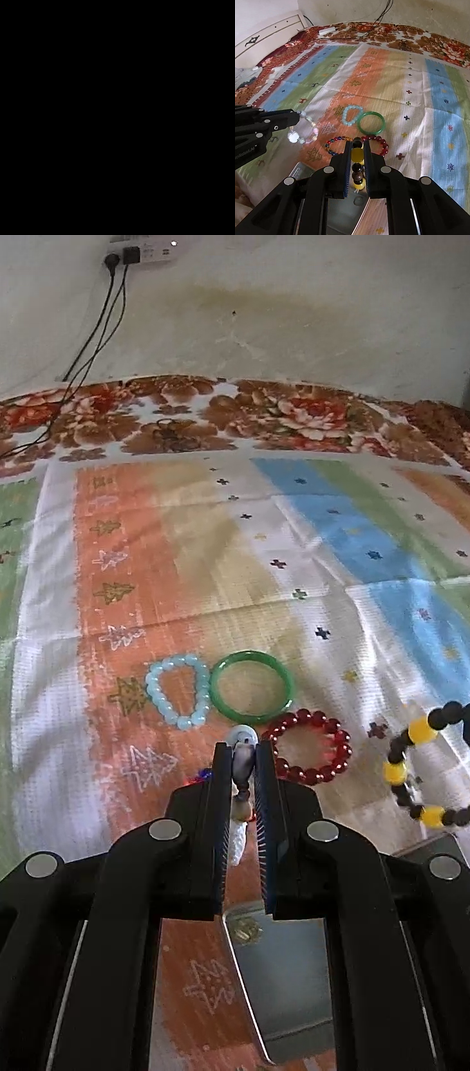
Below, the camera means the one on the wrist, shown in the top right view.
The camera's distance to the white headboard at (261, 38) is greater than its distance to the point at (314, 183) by 24 inches.
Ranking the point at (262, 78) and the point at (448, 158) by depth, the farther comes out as the point at (262, 78).
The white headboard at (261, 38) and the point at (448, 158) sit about 50 inches from each other.
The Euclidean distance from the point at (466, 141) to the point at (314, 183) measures 15 inches.
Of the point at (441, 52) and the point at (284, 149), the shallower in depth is the point at (284, 149).
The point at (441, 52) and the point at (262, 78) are 43 inches apart.
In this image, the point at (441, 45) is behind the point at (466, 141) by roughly 14 inches.
